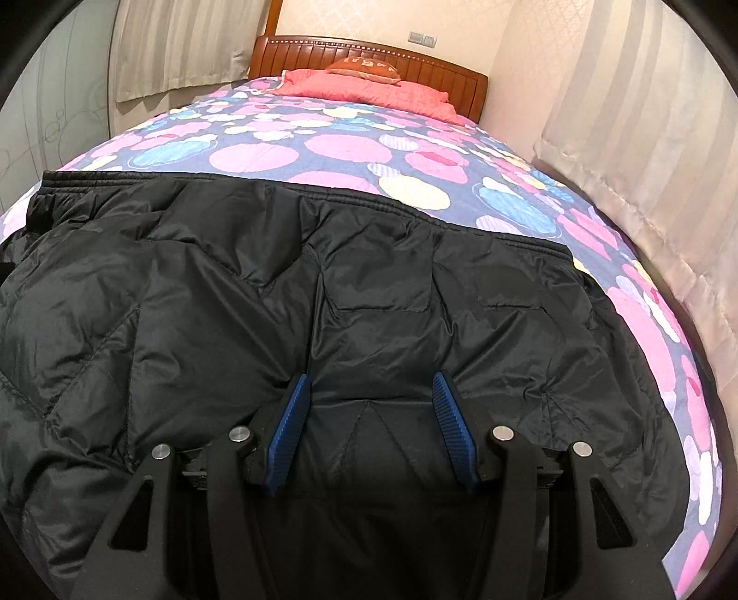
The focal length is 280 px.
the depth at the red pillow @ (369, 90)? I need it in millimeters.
~1002 mm

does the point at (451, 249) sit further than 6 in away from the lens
yes

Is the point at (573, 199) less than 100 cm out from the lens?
yes

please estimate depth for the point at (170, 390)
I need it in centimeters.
~9.0 cm

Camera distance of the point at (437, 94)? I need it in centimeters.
~115.4 cm

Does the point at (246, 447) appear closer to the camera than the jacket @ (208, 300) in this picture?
yes

